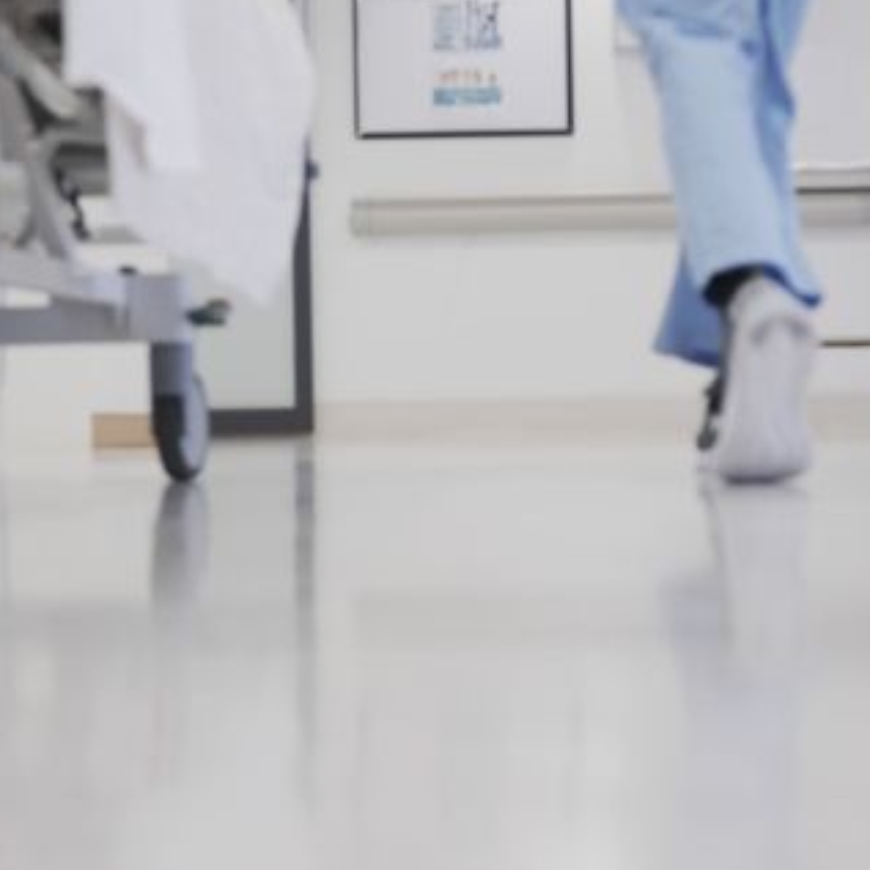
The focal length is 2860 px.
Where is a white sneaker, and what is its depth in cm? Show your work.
Location: (764, 388)
Endpoints: (758, 481), (772, 281)
Size in the image = √((772 - 758)² + (481 - 281)²) = 200 px
Real size ≈ 24.4 cm
Distance = focal length · real size / size in the image = 2860 · 24.4 / 200 = 348.9 cm
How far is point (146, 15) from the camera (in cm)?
303.3
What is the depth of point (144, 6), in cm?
303.0
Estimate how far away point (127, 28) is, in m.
2.993
